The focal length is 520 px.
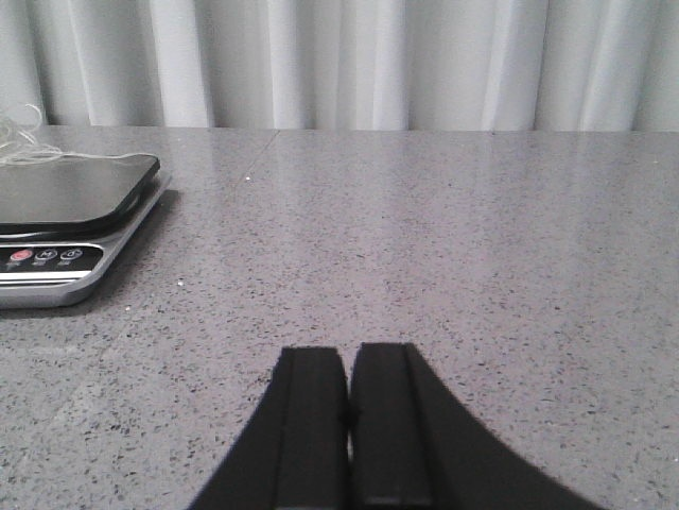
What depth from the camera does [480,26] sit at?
65.0cm

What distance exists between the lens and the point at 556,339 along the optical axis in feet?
0.94

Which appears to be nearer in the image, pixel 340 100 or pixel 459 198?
pixel 459 198

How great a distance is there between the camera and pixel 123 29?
0.69 meters

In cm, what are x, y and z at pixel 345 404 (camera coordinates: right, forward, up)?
(0.2, 9.0, -2.8)

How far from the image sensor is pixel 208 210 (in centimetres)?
44.3

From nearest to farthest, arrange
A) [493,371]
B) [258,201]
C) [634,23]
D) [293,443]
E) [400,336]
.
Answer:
[293,443] → [493,371] → [400,336] → [258,201] → [634,23]

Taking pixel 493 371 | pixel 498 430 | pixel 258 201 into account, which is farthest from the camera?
pixel 258 201

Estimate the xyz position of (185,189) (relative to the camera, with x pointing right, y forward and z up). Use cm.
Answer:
(-14.0, 48.6, 4.9)

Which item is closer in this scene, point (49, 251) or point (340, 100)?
point (49, 251)

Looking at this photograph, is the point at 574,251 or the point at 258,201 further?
the point at 258,201

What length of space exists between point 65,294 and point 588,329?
293 mm

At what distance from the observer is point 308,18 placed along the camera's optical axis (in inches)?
25.91

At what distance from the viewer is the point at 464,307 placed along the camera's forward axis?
0.31 meters

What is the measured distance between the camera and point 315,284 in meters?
0.34

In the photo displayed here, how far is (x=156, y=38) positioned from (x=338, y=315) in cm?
53.1

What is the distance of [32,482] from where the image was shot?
0.20 meters

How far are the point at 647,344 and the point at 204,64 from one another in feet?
1.95

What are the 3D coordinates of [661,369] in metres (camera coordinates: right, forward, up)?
(0.164, 0.266, -0.064)

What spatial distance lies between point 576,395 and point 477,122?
518 millimetres

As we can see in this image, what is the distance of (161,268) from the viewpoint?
0.35 meters

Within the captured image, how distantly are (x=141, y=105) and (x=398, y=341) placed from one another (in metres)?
0.60

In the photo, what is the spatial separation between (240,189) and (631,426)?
1.186ft
